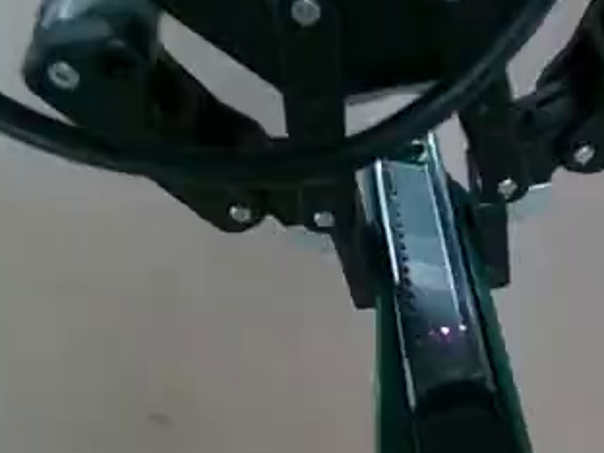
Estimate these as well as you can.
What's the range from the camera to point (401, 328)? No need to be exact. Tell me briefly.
15 centimetres.
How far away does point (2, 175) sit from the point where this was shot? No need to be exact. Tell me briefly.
About 72 centimetres.
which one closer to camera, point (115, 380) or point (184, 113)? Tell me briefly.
Point (184, 113) is in front.
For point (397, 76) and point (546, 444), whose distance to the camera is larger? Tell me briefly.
Point (546, 444) is the more distant one.
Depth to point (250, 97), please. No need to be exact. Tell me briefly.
It's about 68 centimetres away.
